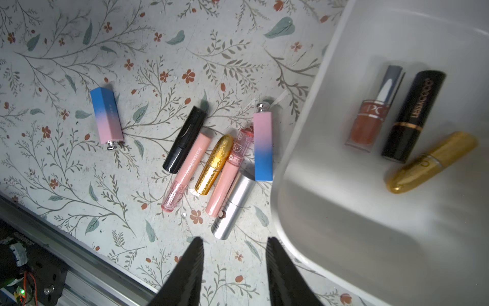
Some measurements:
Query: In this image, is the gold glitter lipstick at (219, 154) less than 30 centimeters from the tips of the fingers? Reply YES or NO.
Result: YES.
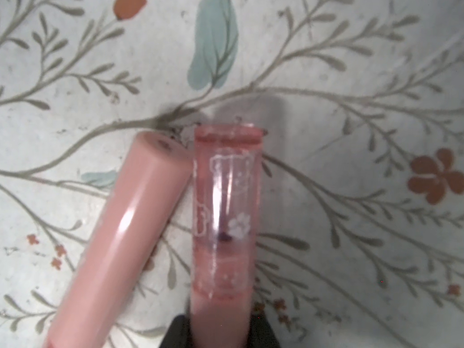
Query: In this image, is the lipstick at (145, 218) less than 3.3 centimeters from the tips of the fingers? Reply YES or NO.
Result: NO.
